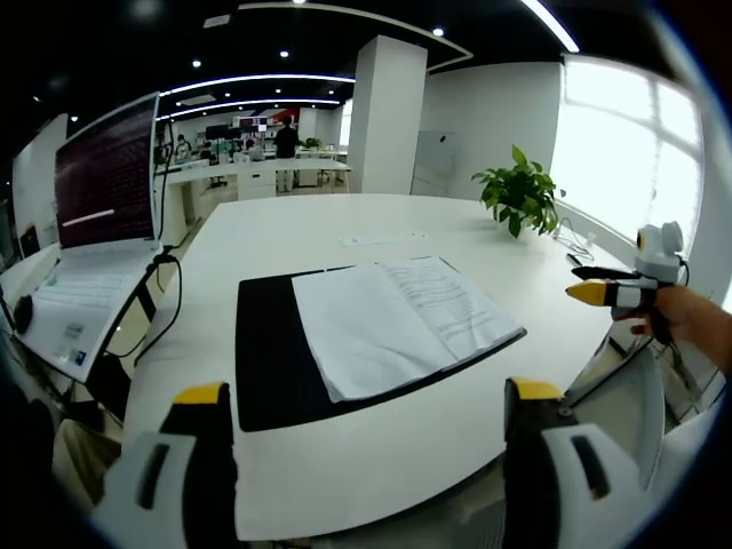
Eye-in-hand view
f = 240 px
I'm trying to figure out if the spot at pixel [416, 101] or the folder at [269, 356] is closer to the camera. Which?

the folder at [269, 356]

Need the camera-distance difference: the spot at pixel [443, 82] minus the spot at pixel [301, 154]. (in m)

-1.54 metres

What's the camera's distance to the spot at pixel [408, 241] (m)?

0.70 metres

